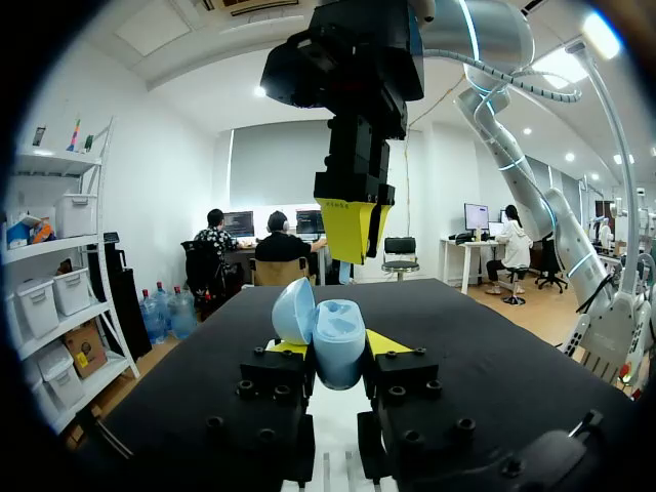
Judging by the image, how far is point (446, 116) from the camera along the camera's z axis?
233.3 cm

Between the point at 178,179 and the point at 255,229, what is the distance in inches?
49.65

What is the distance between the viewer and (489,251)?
2.793 meters

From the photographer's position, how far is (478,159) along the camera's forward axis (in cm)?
263.6

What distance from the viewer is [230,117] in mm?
2266

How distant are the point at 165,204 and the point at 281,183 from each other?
5.067 ft

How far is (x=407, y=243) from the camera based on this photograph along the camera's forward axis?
81.42 inches

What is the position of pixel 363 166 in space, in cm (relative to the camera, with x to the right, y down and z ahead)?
(1.2, -4.1, 9.9)

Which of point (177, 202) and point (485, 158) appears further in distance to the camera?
point (485, 158)

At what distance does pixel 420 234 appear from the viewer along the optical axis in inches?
113.22

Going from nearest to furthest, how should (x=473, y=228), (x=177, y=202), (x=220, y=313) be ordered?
(x=220, y=313), (x=177, y=202), (x=473, y=228)

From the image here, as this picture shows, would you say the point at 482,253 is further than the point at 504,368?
Yes

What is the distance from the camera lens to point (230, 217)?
2.609m

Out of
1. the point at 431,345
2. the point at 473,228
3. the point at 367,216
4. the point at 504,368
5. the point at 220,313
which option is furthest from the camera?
the point at 473,228

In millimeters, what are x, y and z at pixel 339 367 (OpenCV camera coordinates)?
(1, 54, 89)

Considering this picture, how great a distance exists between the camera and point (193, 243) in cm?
170.8

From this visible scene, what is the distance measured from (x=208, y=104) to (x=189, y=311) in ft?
7.637

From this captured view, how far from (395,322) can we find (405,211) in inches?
104.01

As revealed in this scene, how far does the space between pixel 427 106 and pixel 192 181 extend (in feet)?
10.562

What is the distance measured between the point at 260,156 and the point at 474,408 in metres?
3.206

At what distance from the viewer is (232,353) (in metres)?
0.306

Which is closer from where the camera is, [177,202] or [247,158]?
[177,202]

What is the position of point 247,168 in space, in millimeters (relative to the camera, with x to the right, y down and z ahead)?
(-1283, -1154, 2711)
